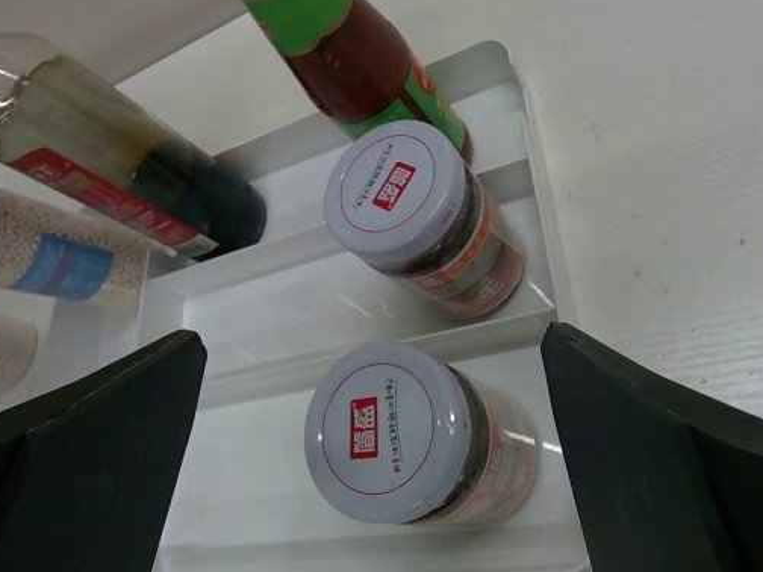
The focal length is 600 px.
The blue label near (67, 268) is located 12.4 inches from the end effector's fingertips.
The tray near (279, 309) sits 14.7 inches from the camera.
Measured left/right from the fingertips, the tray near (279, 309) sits 2.5 inches to the left.
